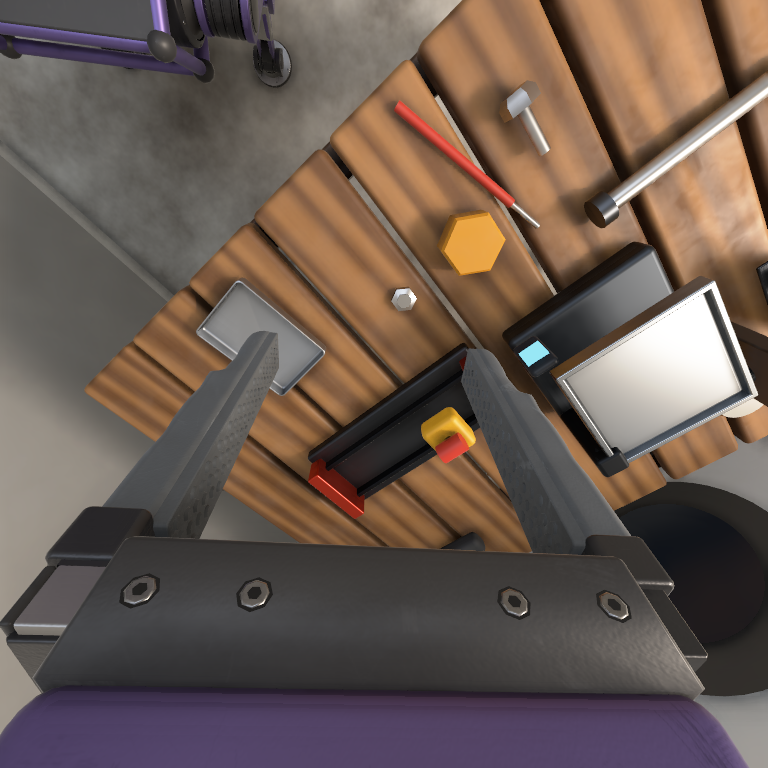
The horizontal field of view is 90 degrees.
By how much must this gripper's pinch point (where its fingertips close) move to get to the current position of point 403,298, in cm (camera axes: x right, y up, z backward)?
(2.7, 8.8, -27.9)

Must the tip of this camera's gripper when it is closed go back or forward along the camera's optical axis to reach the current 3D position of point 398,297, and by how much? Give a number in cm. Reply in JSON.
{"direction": "forward", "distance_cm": 28.0}

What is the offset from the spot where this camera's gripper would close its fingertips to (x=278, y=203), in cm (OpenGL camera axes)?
(-10.7, 18.0, -23.9)

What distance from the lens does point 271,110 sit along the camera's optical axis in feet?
3.30

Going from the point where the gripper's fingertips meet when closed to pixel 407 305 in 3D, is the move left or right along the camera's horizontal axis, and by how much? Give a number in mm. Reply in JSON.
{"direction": "right", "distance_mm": 32}

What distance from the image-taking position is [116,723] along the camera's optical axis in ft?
0.13

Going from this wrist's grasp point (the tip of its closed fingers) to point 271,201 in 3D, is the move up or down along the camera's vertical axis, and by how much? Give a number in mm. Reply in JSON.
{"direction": "up", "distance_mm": 182}

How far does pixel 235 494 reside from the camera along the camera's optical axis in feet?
2.00

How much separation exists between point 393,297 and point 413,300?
0.02 meters

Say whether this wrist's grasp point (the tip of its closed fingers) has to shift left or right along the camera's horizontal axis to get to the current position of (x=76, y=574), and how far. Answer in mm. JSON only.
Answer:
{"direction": "left", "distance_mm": 44}

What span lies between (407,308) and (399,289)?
2.5 centimetres

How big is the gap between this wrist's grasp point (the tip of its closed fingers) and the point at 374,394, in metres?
0.36

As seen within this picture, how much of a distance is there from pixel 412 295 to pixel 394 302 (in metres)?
0.02

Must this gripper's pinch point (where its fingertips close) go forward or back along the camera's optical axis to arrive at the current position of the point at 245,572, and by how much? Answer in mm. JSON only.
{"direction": "back", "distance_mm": 112}

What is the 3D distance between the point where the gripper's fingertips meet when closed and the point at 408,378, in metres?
0.35

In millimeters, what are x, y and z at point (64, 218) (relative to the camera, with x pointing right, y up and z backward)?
(-851, 441, -1022)

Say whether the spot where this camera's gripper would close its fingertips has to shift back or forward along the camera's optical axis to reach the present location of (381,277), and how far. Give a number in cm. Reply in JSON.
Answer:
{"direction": "forward", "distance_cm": 28.0}

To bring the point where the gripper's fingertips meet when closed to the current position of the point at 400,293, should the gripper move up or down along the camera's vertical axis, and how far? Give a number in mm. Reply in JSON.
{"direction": "up", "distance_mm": 94}

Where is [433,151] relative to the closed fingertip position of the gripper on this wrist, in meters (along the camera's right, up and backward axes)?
(0.055, 0.223, -0.219)

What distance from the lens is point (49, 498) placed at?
2.048 ft
